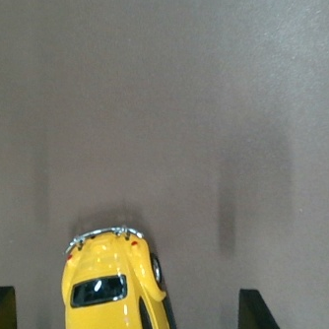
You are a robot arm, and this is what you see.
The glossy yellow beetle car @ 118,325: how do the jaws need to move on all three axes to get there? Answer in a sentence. Go 0 centimetres to the left, 1 centimetre down and 1 centimetre back.
